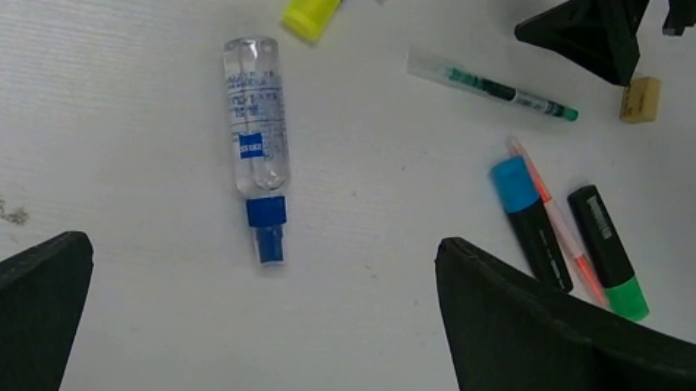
<question>Would the horizontal pixel coordinate of the centre be larger than that of the beige eraser?</question>
<answer>no</answer>
<question>Hit the beige eraser from its right side, as seen in the image: would it move toward the picture's middle?</question>
<answer>yes</answer>
